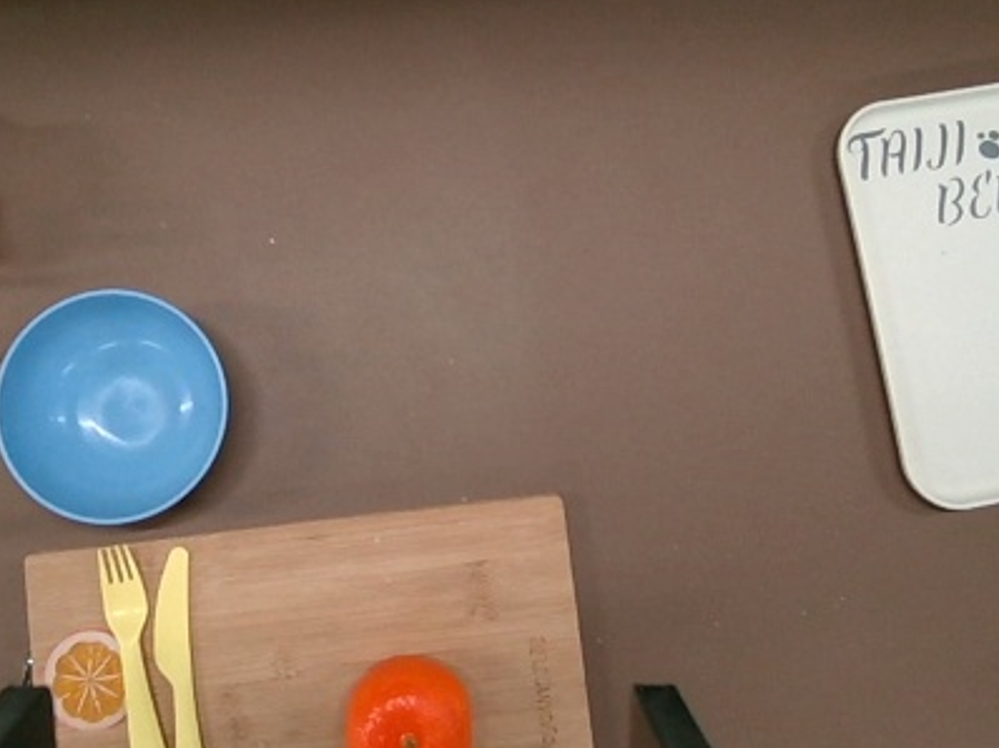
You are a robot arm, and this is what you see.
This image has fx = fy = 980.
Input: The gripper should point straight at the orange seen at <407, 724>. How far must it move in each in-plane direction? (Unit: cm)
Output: right by 1.0, down by 17.8
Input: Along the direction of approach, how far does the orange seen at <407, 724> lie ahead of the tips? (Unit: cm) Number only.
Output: 34.9
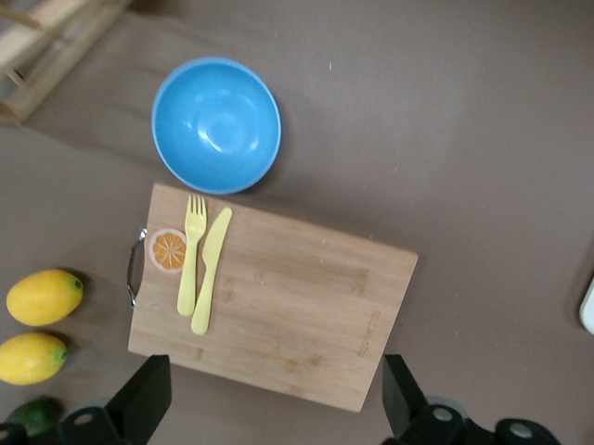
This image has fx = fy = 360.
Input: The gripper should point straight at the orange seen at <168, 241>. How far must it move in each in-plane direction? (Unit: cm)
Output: left by 15.2, up by 1.9
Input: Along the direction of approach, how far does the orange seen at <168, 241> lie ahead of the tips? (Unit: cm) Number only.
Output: 28.0
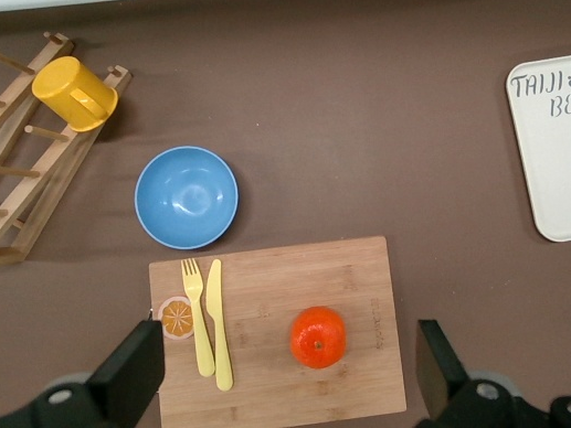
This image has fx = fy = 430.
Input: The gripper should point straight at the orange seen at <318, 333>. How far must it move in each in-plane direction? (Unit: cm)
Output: right by 1.0, down by 17.4
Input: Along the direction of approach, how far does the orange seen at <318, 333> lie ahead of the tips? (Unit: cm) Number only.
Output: 35.0
